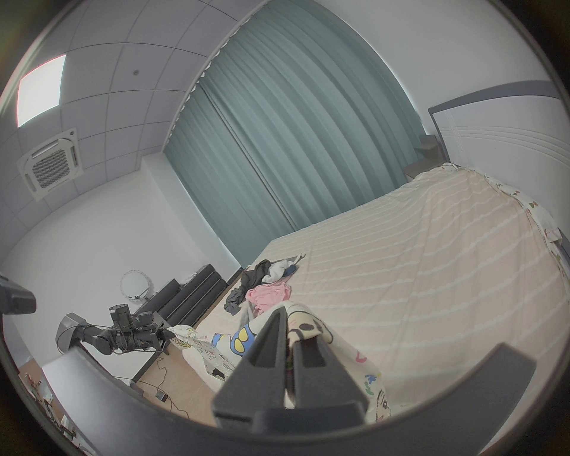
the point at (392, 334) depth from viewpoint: 1.0 feet.
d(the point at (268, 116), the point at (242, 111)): 1.2 feet.
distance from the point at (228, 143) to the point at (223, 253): 6.3 feet.
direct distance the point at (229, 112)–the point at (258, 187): 3.4 feet.
